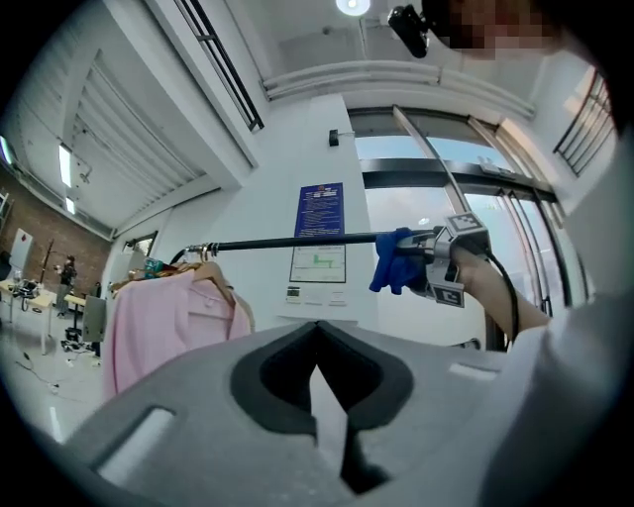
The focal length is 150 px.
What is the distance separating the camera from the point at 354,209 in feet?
2.87

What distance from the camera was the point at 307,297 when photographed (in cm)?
73.6

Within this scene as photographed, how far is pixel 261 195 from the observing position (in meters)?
1.11

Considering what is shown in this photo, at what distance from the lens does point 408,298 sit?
90.7 cm

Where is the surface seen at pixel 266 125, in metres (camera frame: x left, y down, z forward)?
(0.717, -1.821, 1.710)

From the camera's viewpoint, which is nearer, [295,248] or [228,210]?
[295,248]

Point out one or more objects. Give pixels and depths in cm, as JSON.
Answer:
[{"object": "pole", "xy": [288, 241], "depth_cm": 38.7}, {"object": "cloth", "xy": [395, 262], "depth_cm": 26.2}]

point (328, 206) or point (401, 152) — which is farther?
point (401, 152)

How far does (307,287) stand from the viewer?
29.77 inches

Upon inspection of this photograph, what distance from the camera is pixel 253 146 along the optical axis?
1.18 meters

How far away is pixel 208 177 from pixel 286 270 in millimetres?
1464

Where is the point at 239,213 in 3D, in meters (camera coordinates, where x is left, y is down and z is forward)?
(0.621, -0.307, 1.098)

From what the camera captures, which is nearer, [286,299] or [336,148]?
[286,299]

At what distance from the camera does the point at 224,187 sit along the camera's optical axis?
4.027ft

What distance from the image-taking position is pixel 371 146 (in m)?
1.90

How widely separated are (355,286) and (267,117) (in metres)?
2.78

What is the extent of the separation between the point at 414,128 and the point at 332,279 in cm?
225.4

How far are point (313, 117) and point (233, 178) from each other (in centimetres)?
129.2
